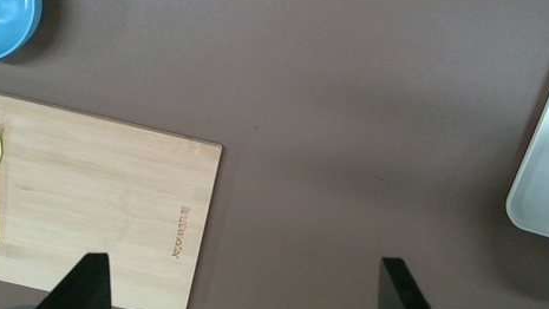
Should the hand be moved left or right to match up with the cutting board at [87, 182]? Pretty sure it's left.
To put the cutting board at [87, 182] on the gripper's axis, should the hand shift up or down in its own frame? Shift down.
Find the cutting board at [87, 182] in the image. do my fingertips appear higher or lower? The fingertips are lower in the image.
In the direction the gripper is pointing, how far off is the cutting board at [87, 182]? Around 0.381 meters forward.
